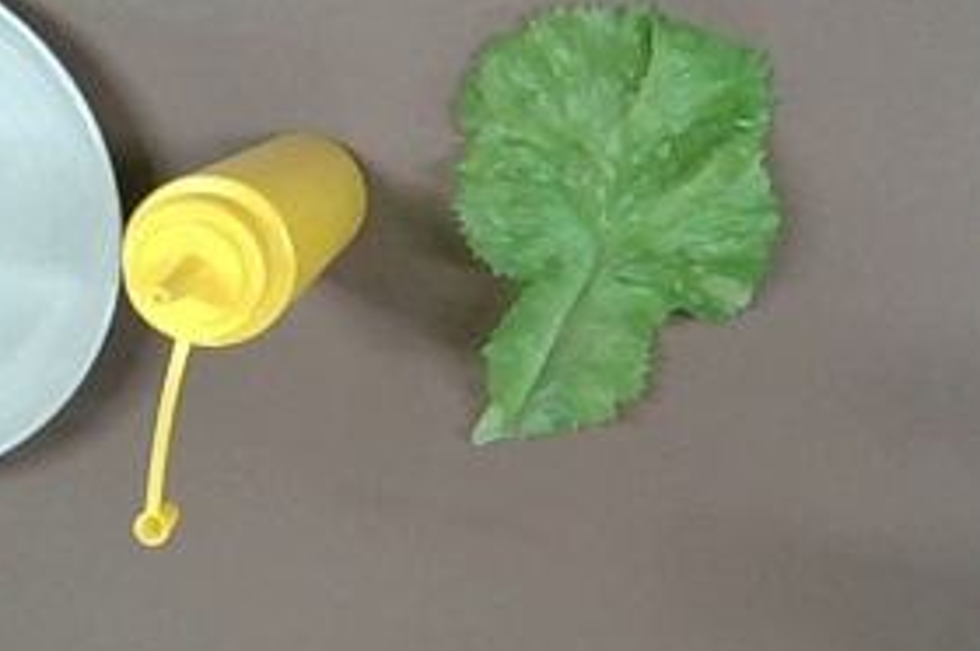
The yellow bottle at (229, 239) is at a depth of 35.6 centimetres.
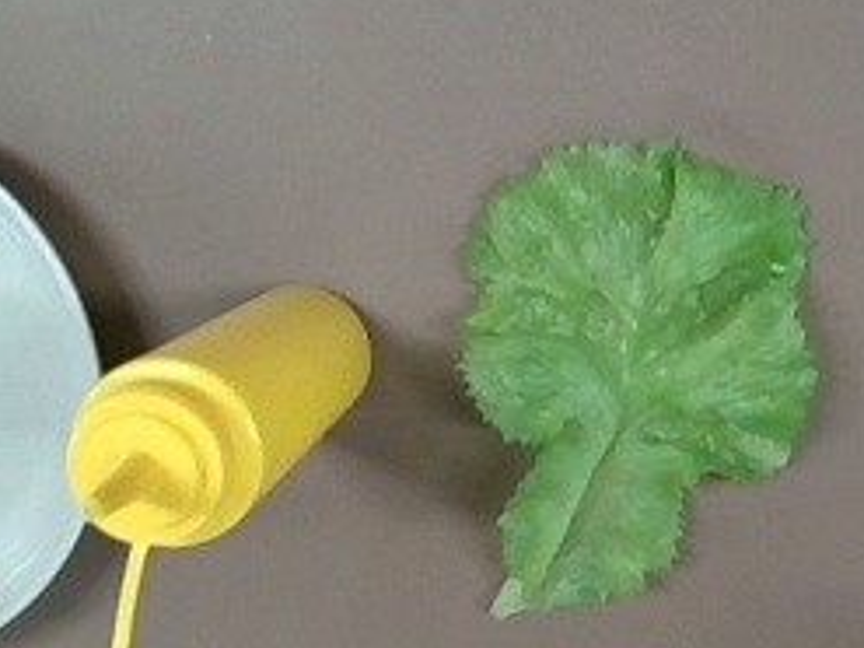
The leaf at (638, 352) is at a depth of 43.8 centimetres.
